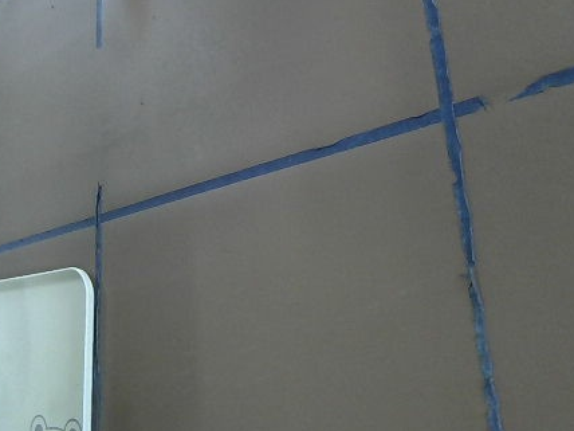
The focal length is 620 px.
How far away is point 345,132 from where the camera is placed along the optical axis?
0.477 meters

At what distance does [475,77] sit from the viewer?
0.417 meters

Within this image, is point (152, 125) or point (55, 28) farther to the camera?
point (55, 28)

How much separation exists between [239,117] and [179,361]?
22.6cm

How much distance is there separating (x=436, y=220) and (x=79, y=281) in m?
0.410

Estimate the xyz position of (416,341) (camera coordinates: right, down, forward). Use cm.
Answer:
(8.5, 8.3, 42.3)

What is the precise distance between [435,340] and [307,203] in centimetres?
14.2

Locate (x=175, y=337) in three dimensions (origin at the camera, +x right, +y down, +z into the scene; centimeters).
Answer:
(-10.2, 11.1, 56.8)

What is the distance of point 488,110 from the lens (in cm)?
40.9

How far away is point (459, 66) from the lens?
0.426 meters

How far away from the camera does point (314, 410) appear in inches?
18.39

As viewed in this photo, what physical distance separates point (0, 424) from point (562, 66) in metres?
0.702

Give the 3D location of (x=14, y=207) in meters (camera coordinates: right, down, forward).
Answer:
(-0.355, -0.010, 0.784)

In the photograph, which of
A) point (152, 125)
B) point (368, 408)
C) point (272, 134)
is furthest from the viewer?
point (152, 125)

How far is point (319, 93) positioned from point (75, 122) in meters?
0.355

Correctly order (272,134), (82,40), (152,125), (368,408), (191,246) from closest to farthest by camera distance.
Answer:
(368,408) < (272,134) < (191,246) < (152,125) < (82,40)

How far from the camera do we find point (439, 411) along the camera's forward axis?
40.9 centimetres

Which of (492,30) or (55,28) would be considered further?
(55,28)

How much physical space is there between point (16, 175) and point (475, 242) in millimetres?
616

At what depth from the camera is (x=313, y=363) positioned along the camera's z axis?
471 millimetres

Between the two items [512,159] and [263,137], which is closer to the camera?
[512,159]

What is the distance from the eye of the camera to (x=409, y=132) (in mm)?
443

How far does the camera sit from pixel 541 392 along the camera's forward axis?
0.374 m
